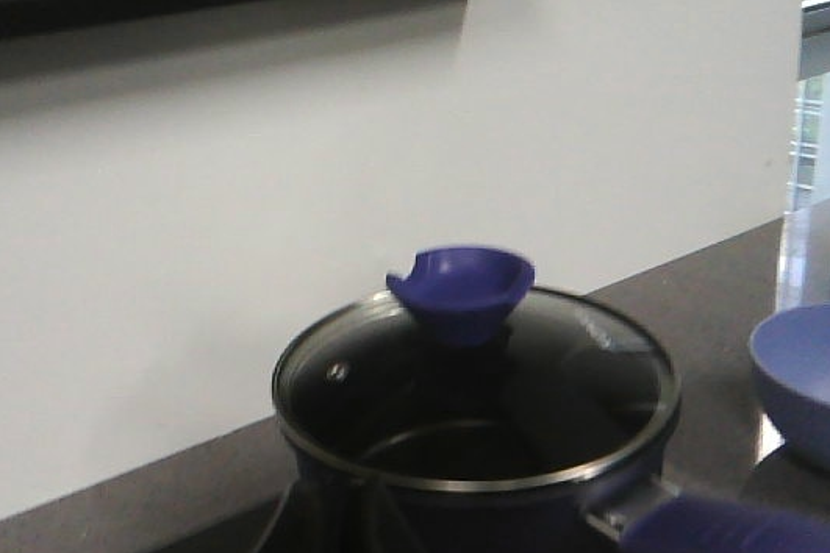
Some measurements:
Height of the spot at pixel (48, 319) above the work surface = 13.6cm
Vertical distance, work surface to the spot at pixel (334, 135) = 20.2cm
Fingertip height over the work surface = 24.4cm
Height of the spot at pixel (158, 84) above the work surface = 25.8cm
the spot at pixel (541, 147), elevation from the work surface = 15.0cm
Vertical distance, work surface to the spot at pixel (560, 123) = 16.4cm
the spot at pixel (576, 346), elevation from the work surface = 14.6cm
